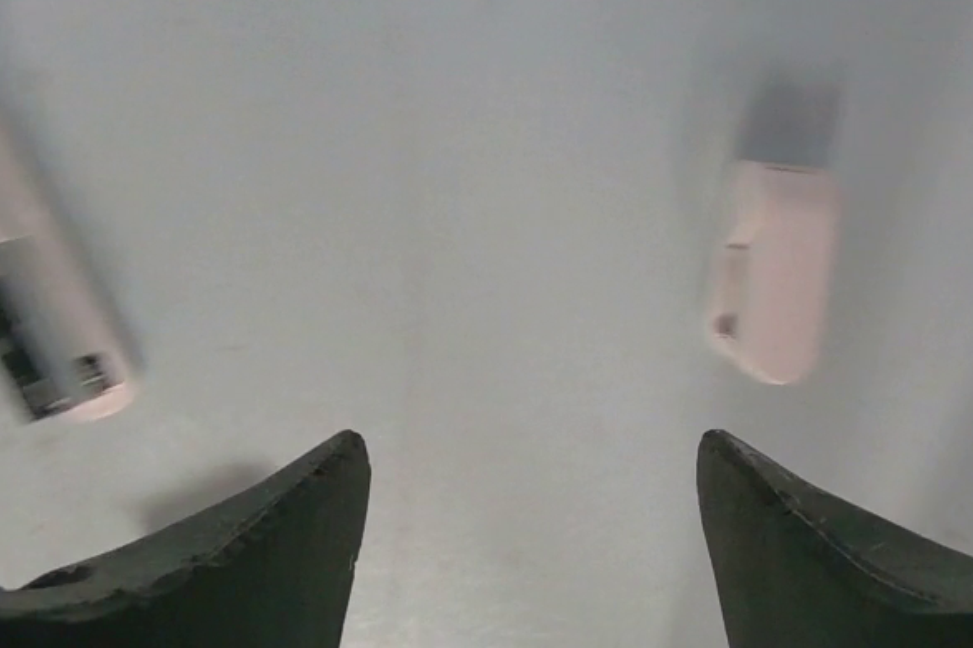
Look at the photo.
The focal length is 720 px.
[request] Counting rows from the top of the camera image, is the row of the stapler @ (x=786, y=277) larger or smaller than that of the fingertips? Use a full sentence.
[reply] The row number is smaller for the stapler @ (x=786, y=277).
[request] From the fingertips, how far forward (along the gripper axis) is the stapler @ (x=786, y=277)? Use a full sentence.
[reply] Moving straight along its axis, the tool tip reaches the level of the stapler @ (x=786, y=277) after 7.5 cm.
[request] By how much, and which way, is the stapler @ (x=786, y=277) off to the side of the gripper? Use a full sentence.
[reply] Taken left-right from the claw, the stapler @ (x=786, y=277) is located 7.7 cm to the right.
